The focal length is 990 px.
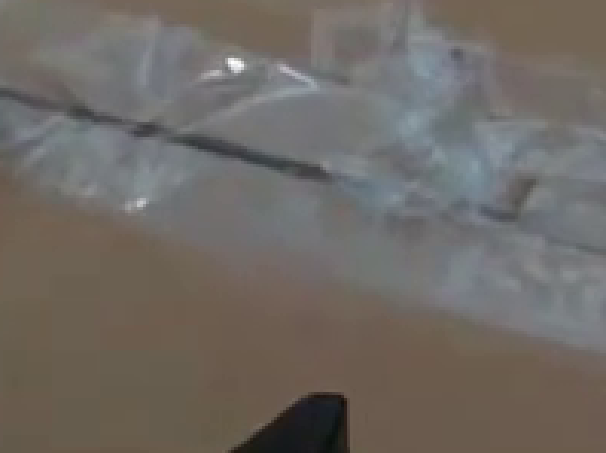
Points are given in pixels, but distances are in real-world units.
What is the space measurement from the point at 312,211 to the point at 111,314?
0.181ft

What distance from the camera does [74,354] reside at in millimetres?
236

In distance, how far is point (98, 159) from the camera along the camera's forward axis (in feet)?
0.84

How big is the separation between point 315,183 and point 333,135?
15mm

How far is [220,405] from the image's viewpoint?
9.13 inches

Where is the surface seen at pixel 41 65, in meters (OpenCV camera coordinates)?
(-0.067, -0.042, 0.267)

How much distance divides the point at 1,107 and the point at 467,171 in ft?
0.40

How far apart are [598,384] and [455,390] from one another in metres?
0.04

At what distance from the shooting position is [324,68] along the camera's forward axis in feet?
0.89

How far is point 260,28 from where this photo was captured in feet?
0.90

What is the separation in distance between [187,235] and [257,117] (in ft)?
0.12

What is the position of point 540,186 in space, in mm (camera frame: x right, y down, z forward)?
(63, -10, 255)

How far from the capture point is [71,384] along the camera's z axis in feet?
0.77

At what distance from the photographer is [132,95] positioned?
0.865 ft

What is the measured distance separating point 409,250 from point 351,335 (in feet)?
0.09

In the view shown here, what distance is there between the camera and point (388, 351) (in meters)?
0.24

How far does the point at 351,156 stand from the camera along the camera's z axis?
258 mm

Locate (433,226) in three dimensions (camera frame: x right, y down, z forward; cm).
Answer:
(3.4, 0.0, 25.0)
